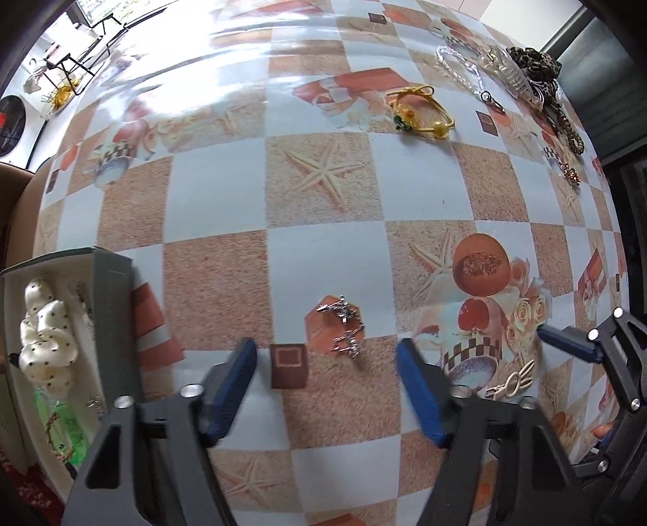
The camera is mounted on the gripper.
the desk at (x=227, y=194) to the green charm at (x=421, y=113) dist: 14.8 centimeters
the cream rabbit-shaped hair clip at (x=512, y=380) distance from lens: 12.9 centimeters
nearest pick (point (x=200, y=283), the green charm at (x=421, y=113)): point (x=200, y=283)
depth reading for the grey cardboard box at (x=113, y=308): 9.9 centimeters
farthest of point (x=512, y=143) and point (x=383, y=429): point (x=512, y=143)
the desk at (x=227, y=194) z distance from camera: 13.0 centimeters
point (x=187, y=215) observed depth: 12.7 centimeters
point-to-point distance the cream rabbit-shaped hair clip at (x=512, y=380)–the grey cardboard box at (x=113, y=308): 25.7 centimeters
